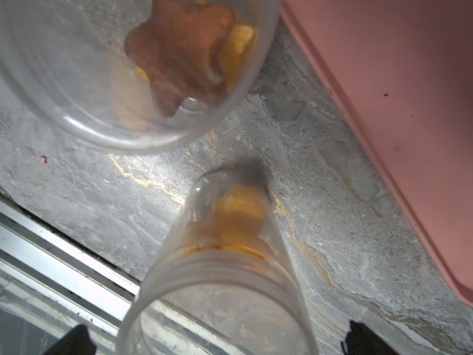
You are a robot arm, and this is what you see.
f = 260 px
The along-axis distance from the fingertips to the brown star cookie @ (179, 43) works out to 53mm.
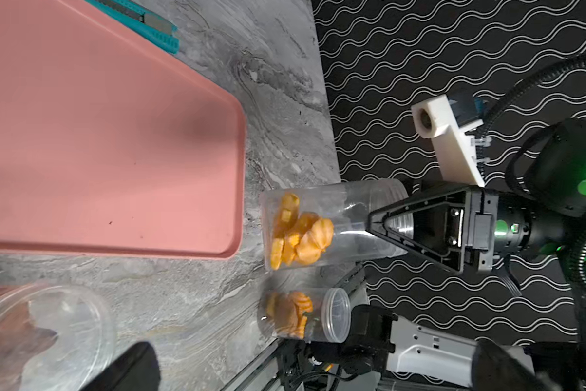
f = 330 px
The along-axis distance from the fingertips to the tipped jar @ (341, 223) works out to 169mm.
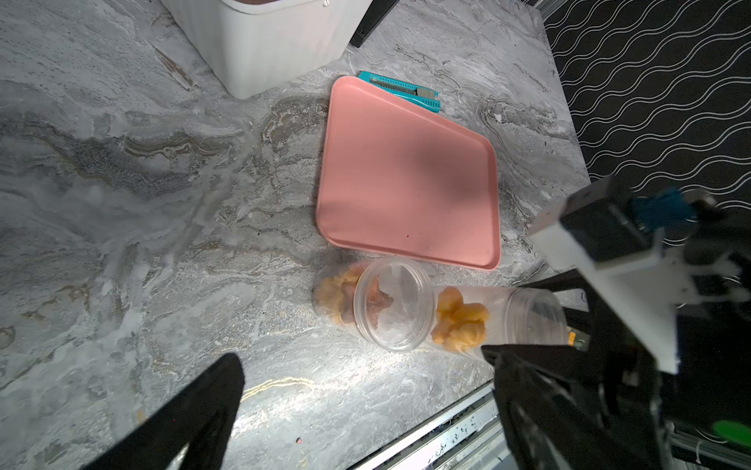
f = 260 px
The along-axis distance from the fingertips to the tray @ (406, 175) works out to 304mm.
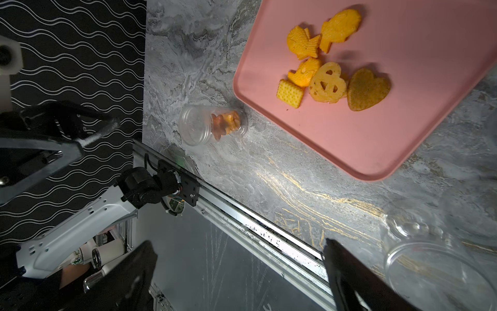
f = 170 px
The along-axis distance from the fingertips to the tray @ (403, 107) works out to 164mm.
